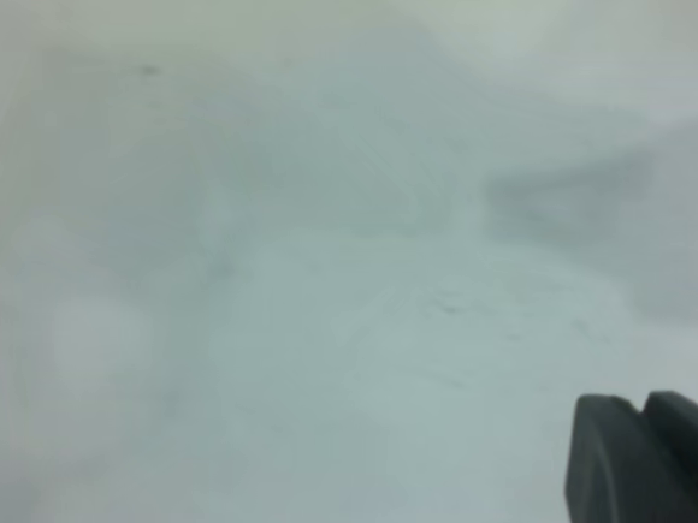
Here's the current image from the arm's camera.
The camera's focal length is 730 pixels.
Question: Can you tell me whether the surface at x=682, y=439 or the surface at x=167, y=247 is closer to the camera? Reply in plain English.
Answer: The surface at x=682, y=439, by the look of it.

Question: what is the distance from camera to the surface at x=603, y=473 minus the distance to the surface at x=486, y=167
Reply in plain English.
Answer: My estimate is -109 millimetres.

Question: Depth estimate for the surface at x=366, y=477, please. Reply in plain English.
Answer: Estimated at 255 millimetres.

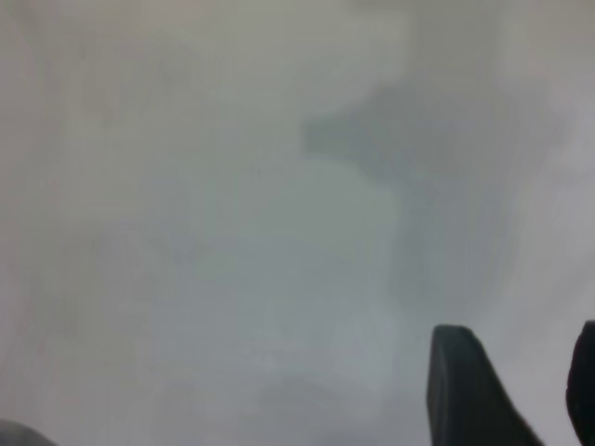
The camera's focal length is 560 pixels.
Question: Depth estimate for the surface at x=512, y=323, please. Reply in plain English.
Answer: Estimated at 383 millimetres.

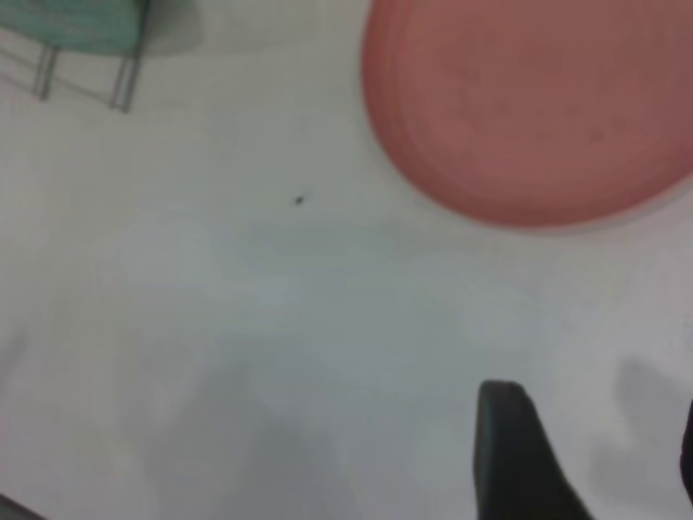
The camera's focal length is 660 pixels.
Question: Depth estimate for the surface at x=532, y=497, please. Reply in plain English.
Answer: Estimated at 87 millimetres.

